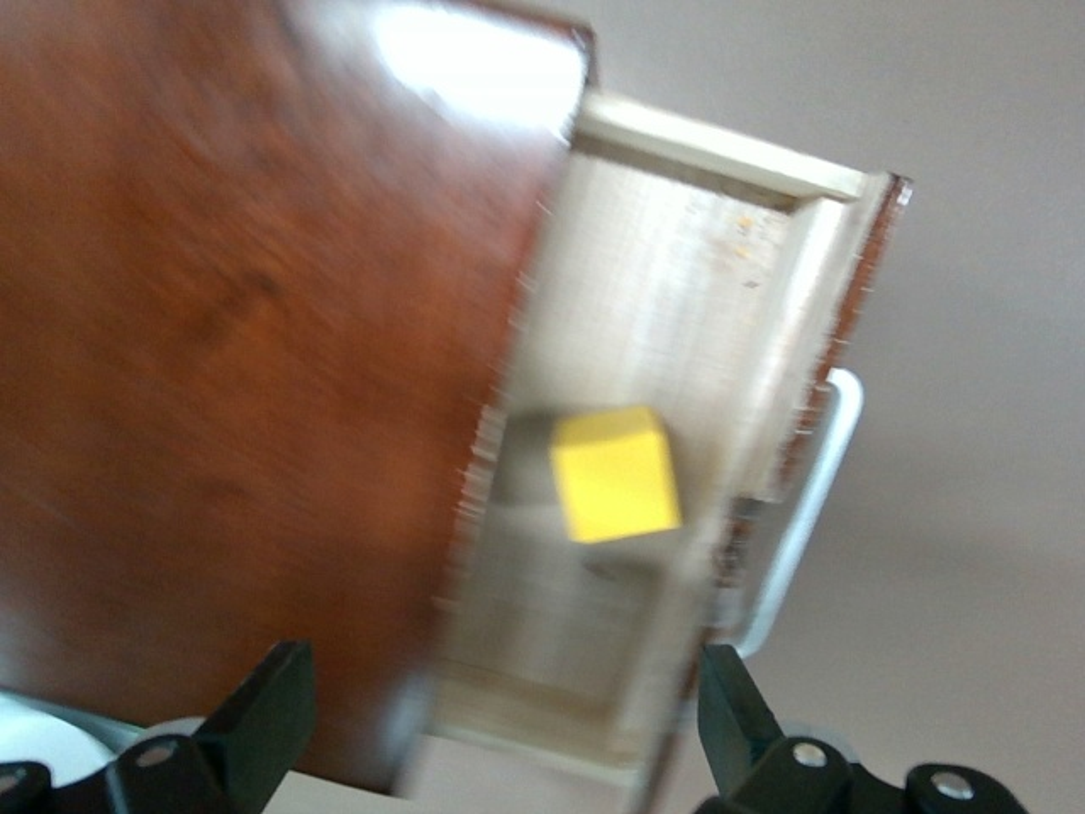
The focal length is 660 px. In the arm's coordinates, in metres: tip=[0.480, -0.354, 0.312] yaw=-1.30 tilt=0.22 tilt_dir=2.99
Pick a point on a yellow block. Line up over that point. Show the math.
Yellow block: pixel (607, 457)
Going straight down, the gripper lands at: (554, 456)
Gap right in the picture ≈ 0.024 m
Gap up in the picture ≈ 0.001 m
Picture right, in the arm's axes = (cos(yaw), sin(yaw)) = (cos(-1.30), sin(-1.30)) = (0.267, -0.964)
Picture up, in the arm's axes = (-sin(yaw), cos(yaw)) = (0.964, 0.267)
Move = gap right × picture right + gap up × picture up = 0.024 × (0.267, -0.964) + 0.001 × (0.964, 0.267) = (0.007, -0.023) m
Target = tip + move = (0.480, -0.354) + (0.007, -0.023) = (0.487, -0.377) m
Length of the move = √(0.007² + (-0.023)²) = 0.024 m
Lined up before the move (within 0.02 m)? 0.024 ≥ 0.02, so no
